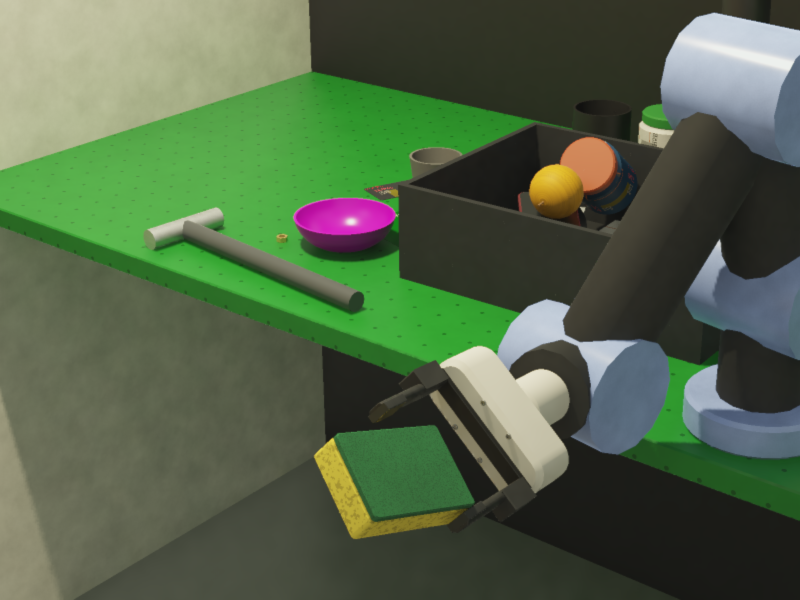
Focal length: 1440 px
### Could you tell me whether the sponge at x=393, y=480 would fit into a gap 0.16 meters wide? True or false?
true

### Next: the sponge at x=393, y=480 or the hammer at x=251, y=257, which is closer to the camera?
the sponge

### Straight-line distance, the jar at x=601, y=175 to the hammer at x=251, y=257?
~0.44 meters

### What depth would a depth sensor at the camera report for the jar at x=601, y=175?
~1.73 meters

